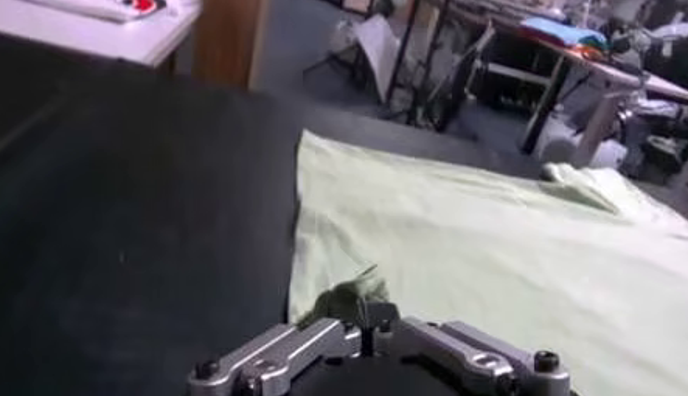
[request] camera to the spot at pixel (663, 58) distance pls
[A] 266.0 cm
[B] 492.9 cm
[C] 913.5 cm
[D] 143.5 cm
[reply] A
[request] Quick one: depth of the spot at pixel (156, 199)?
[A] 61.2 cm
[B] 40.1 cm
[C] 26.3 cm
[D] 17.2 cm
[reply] B
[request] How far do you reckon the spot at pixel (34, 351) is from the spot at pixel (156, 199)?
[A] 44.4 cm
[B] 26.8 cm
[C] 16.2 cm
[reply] C
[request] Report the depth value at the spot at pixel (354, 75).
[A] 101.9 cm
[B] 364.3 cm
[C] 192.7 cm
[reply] B
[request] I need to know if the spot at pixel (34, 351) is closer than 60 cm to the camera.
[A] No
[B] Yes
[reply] B
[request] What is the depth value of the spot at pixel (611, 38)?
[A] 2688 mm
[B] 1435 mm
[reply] A
